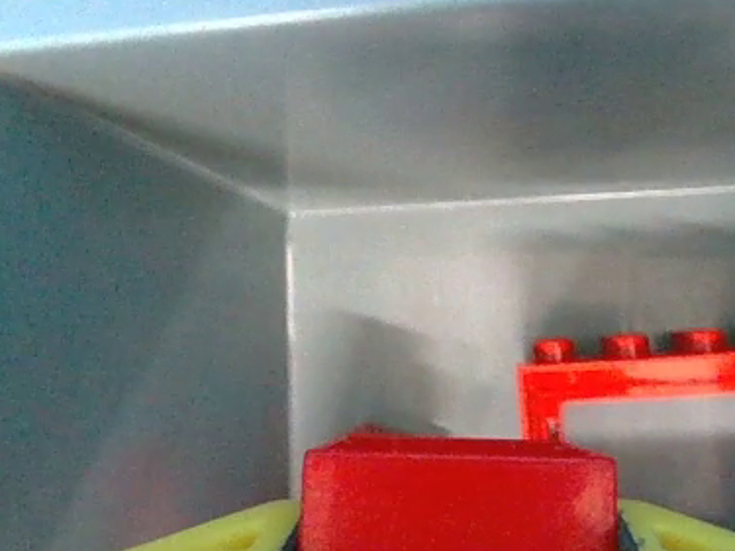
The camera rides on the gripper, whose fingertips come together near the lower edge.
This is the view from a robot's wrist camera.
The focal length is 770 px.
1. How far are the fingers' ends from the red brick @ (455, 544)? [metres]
0.016m from the fingertips.
